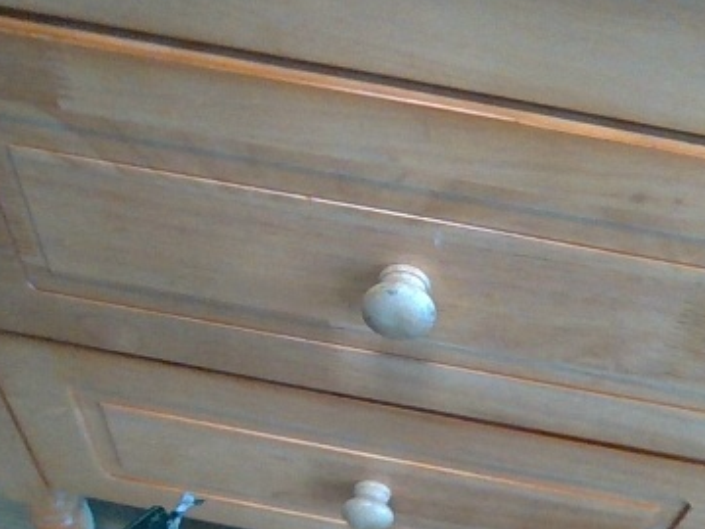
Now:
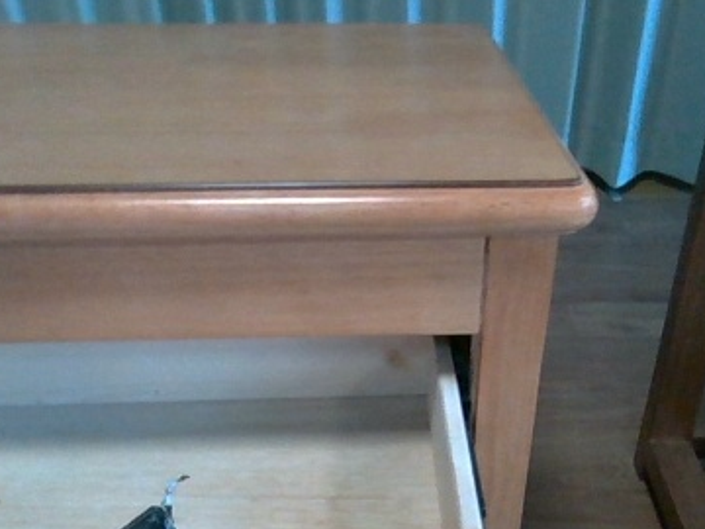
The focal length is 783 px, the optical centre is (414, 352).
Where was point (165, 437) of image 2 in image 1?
hidden
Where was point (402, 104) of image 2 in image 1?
out of view
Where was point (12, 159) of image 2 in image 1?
out of view
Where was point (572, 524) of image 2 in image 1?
out of view
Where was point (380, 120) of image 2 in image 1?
out of view
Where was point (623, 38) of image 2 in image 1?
out of view
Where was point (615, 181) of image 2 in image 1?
out of view
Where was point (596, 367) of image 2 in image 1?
out of view
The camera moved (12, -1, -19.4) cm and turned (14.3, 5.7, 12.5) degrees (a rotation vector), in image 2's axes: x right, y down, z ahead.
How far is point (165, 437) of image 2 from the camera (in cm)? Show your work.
In image 1: hidden, so can't triangulate
Estimated depth ≈ 52.6 cm
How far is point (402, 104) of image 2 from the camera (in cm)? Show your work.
In image 1: out of view, so can't triangulate
Estimated depth ≈ 49.0 cm
